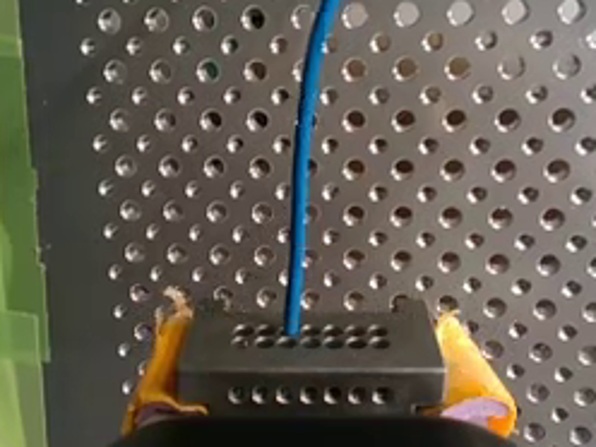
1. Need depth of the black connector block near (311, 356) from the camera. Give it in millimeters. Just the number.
114
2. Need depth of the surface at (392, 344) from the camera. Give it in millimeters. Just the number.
118
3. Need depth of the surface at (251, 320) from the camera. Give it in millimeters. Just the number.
125
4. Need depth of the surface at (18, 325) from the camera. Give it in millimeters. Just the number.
351
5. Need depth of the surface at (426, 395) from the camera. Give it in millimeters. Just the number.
113
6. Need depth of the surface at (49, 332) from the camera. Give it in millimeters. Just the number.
349
